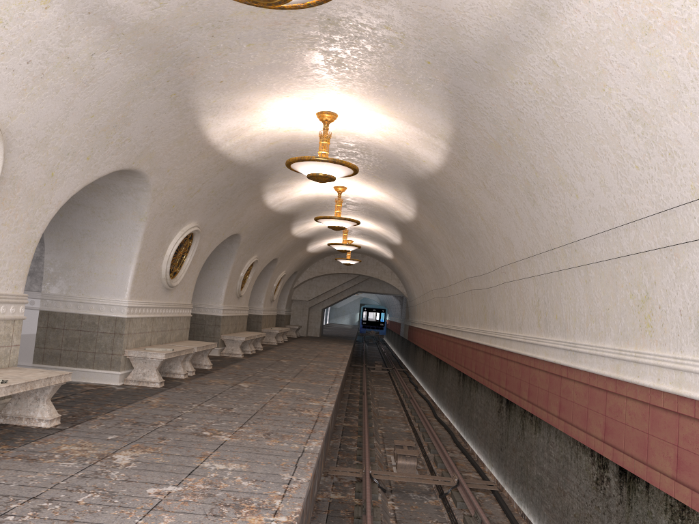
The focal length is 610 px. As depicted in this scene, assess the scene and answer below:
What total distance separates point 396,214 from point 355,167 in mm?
6354

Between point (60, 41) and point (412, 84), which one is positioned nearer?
point (60, 41)

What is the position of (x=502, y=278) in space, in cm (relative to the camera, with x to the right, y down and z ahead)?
(227, 24, 899)

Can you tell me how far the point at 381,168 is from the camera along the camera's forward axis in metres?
10.7

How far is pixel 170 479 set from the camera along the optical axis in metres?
4.44

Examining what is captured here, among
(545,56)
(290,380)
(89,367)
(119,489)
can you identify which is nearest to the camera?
(119,489)

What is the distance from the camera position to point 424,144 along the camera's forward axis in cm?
828

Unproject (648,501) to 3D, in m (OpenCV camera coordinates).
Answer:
(2.24, 1.80, 4.53)

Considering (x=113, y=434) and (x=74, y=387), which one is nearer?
(x=113, y=434)

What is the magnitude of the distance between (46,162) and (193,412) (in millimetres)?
3220

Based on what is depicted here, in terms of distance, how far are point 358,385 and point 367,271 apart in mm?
8352

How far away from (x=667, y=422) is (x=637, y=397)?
0.49 m

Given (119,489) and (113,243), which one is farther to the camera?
(113,243)

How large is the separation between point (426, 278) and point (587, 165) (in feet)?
43.8

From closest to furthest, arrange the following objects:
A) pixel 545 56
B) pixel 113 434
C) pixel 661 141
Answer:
pixel 661 141, pixel 545 56, pixel 113 434

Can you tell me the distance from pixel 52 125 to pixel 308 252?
17.7 meters

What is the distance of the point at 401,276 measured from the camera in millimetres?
25492

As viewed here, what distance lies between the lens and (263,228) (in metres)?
15.0

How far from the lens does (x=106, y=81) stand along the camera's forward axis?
18.4 ft

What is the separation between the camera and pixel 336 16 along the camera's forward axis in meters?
5.53

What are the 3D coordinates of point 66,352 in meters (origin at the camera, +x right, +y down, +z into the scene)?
(-4.11, 1.31, 8.80)

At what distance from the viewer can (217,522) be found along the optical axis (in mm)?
3647

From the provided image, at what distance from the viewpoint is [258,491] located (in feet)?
14.2
